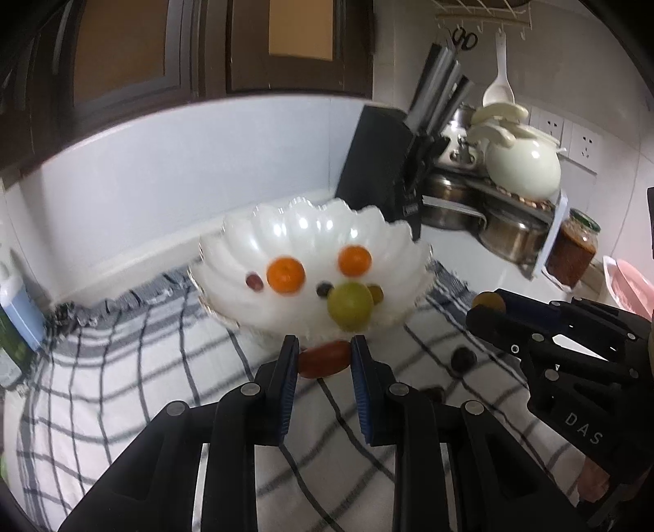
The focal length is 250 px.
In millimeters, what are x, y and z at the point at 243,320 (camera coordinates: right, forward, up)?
(-85, 255, -44)

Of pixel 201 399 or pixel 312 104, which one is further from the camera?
pixel 312 104

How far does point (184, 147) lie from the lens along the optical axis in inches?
11.33

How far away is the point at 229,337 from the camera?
26.0cm

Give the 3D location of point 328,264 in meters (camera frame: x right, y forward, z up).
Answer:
(0.005, 0.359, 0.019)

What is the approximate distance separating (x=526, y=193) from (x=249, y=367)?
1.579 ft

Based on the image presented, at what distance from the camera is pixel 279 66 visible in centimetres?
34.2

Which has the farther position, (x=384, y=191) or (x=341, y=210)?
(x=341, y=210)

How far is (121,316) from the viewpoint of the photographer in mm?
269

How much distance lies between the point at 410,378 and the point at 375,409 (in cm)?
17.3

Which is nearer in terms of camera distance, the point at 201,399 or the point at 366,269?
the point at 201,399

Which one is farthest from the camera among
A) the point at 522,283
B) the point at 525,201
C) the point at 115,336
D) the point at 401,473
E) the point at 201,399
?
the point at 522,283

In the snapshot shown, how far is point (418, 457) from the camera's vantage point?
4.9cm

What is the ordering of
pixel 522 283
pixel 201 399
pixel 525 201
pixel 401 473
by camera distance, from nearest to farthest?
pixel 401 473
pixel 201 399
pixel 525 201
pixel 522 283

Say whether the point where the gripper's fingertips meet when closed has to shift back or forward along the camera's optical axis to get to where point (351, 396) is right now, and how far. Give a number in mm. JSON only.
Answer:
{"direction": "forward", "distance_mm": 79}

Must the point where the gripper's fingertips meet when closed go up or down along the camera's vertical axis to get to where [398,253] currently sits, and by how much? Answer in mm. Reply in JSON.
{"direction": "up", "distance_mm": 68}

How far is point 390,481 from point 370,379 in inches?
5.50

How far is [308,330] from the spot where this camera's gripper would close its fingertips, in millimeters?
132

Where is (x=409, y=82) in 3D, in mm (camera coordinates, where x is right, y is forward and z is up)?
(205, 443, 472)

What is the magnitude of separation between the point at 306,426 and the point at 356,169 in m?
0.370

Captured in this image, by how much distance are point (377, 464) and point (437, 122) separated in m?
0.414

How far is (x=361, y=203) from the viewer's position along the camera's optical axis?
40.7 cm

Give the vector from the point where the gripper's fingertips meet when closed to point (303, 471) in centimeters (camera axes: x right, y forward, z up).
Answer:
(-1.6, 2.3, -11.6)

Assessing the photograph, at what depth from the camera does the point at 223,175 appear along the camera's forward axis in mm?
352

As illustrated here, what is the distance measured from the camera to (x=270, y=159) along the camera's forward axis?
0.387 metres

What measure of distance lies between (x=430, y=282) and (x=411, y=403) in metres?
0.186

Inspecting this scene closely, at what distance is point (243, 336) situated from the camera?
0.263 metres
